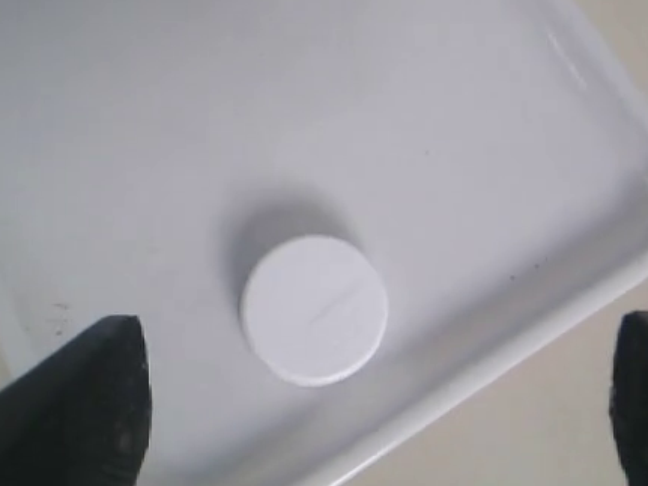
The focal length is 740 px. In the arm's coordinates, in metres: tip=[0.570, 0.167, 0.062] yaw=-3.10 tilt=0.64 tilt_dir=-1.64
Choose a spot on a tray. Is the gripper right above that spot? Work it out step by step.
Tray: at (188, 51)
Spot straight below the gripper: (348, 370)
Error right in the image ≈ -0.052 m
Error up in the image ≈ 0.096 m
Image right, in the arm's axes = (cos(yaw), sin(yaw)) = (cos(-3.10), sin(-3.10)) = (-0.999, -0.042)
Image up, in the arm's axes = (-sin(yaw), cos(yaw)) = (0.042, -0.999)
Move = error right × image right + error up × image up = -0.052 × (-0.999, -0.042) + 0.096 × (0.042, -0.999) = (0.056, -0.094) m
New position = tip + move = (0.570, 0.167) + (0.056, -0.094) = (0.626, 0.073) m
Distance to move = √(0.056² + (-0.094)²) = 0.109 m
Lined up (within 0.02 m)? 0.109 ≥ 0.02, so no
